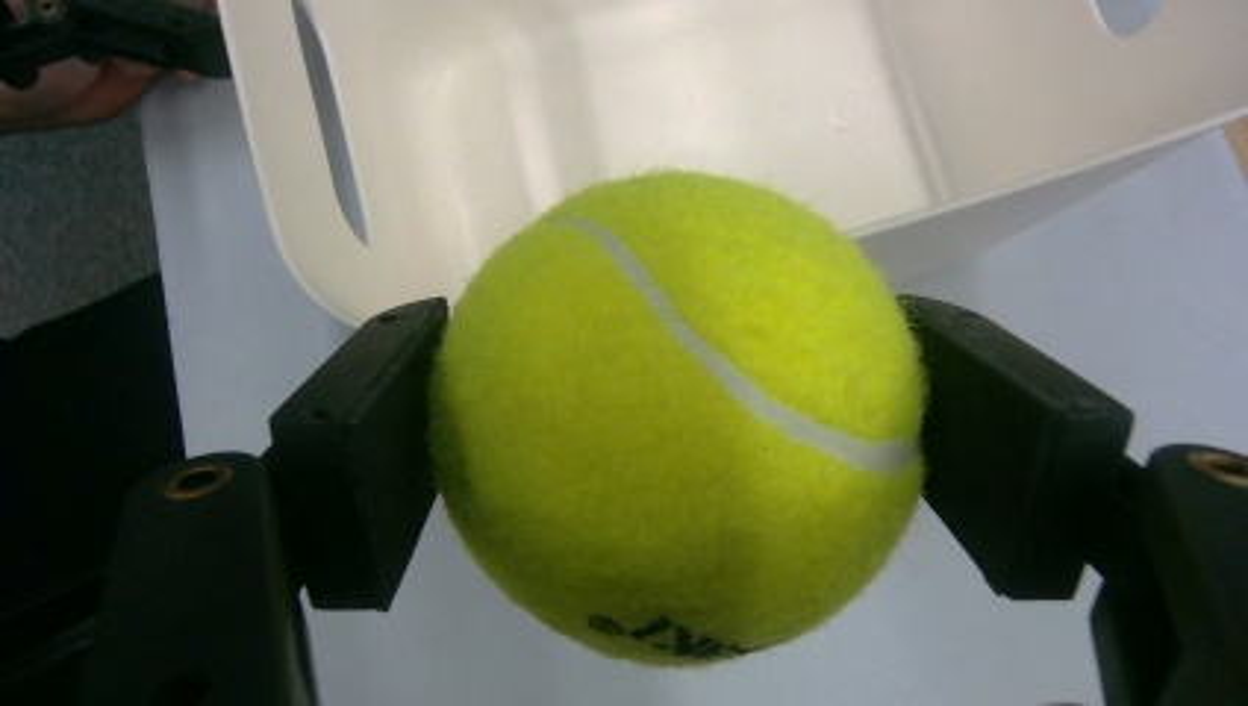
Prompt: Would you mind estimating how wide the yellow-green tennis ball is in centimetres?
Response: 6.4

